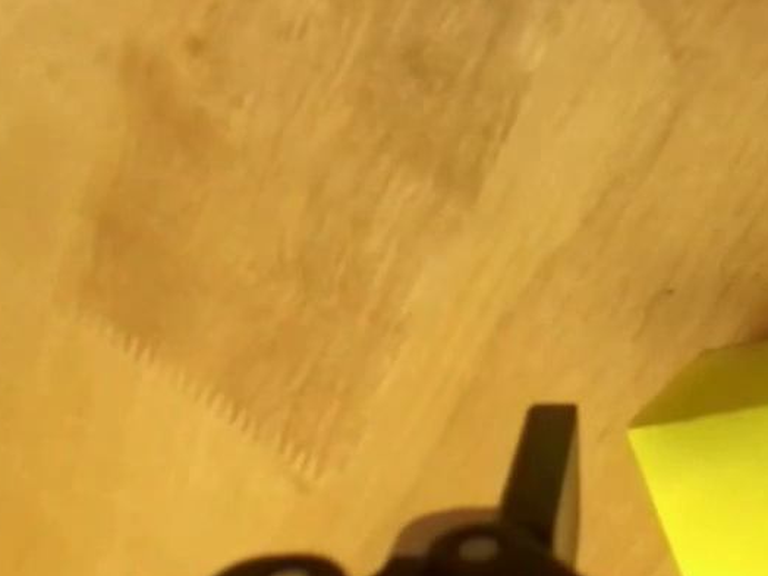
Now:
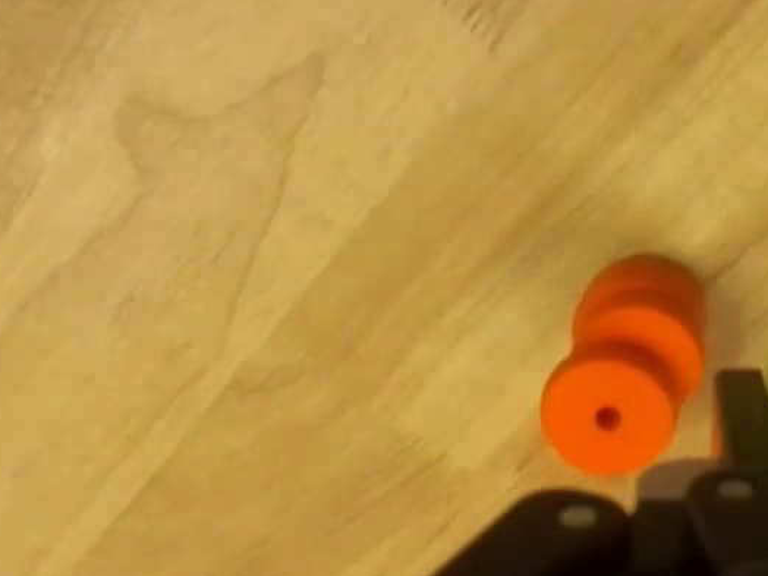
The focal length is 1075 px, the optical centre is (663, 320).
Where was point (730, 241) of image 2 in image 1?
out of view
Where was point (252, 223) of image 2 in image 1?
out of view
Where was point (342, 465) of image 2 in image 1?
out of view
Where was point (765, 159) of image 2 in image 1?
out of view
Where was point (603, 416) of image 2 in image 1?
out of view
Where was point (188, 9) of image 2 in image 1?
out of view
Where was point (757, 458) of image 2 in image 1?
on the gripper
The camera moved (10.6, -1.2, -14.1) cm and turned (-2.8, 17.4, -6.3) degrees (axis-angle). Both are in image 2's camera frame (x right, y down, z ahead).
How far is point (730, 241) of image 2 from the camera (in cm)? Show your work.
Match in image 1: out of view, so can't triangulate
Estimated depth ≈ 31.1 cm
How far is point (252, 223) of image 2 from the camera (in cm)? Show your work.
Match in image 1: out of view, so can't triangulate
Estimated depth ≈ 31.6 cm
